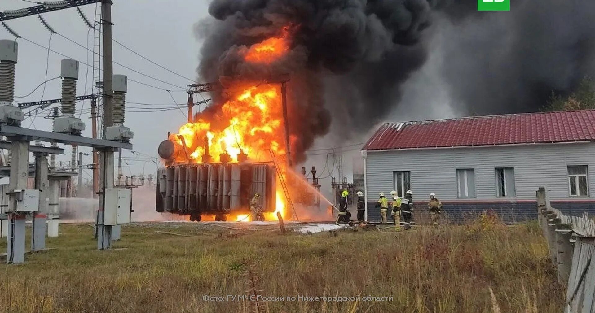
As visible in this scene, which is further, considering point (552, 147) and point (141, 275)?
point (552, 147)

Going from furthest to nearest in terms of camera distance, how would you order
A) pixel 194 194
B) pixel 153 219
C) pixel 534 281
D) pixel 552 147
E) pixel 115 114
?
pixel 153 219 → pixel 194 194 → pixel 552 147 → pixel 115 114 → pixel 534 281

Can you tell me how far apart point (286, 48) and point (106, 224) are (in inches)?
903

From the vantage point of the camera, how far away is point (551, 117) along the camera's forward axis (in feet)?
73.3

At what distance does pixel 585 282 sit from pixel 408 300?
2079mm

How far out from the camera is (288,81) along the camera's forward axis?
1186 inches

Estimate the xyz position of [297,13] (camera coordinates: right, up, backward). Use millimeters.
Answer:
(34, 10549, -32500)

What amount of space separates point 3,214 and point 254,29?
23.6 meters

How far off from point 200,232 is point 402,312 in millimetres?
13338

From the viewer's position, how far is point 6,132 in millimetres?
9914

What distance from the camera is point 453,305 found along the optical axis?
480 centimetres

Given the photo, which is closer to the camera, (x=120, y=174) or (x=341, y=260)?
(x=341, y=260)

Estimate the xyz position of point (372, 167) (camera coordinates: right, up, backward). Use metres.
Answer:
(3.89, -0.54, -22.77)

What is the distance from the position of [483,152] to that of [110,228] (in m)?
16.7

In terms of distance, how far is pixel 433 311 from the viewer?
15.8 feet

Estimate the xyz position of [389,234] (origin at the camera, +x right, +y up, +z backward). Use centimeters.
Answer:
(270, -231, -1298)

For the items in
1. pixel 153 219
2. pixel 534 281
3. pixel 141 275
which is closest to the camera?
pixel 534 281

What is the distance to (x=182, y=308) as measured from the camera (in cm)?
463

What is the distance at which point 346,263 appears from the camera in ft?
25.0

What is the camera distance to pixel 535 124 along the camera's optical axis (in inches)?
855

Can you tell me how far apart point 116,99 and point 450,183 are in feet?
50.9

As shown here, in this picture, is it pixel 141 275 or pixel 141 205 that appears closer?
pixel 141 275

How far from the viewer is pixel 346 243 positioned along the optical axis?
11.6 metres
